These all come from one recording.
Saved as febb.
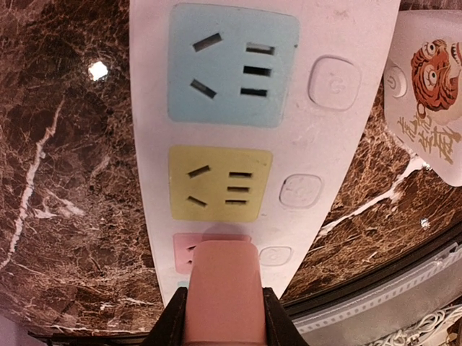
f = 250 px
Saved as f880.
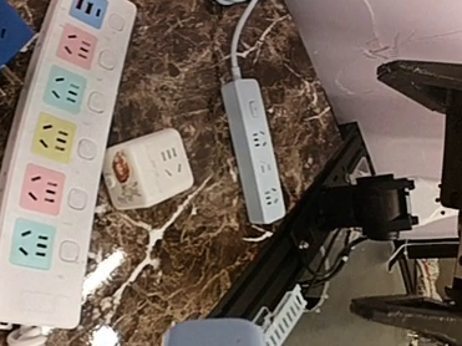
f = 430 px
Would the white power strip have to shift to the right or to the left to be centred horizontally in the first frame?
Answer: Left
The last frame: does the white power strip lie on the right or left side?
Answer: Left
